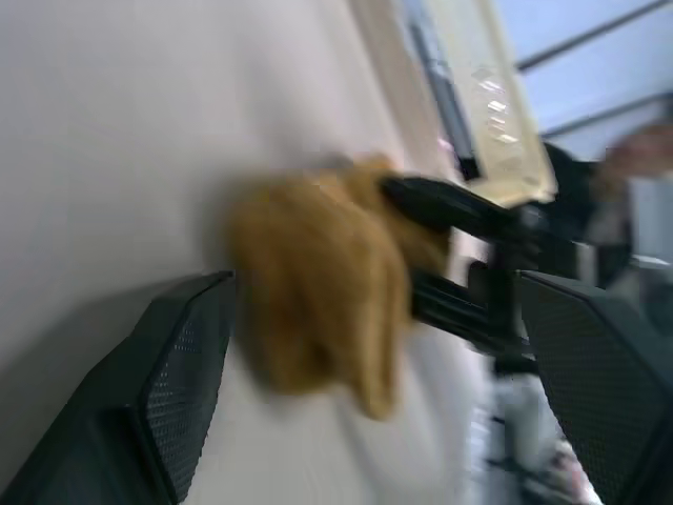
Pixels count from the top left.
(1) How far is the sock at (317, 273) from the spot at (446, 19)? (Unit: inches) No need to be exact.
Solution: ~12 in
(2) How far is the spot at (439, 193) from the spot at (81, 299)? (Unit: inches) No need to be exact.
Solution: ~7 in
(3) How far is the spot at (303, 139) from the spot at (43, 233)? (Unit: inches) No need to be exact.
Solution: ~5 in
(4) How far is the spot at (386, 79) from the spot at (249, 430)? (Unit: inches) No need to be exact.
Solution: ~14 in
